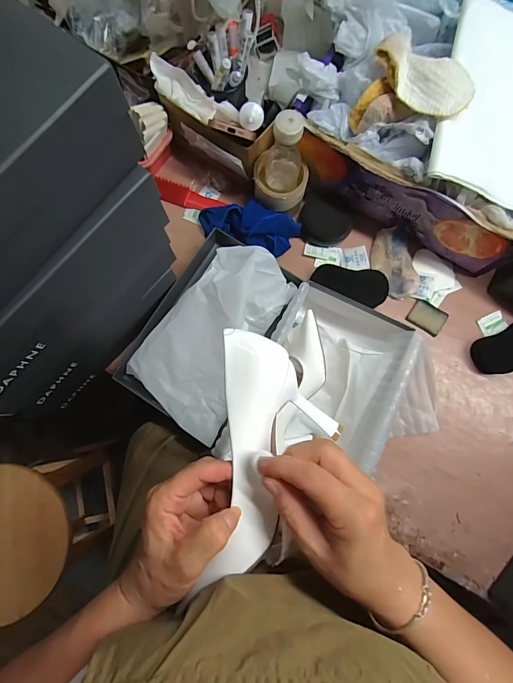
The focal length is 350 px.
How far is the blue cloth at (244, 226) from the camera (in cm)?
61.7
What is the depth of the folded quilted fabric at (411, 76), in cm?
47.8
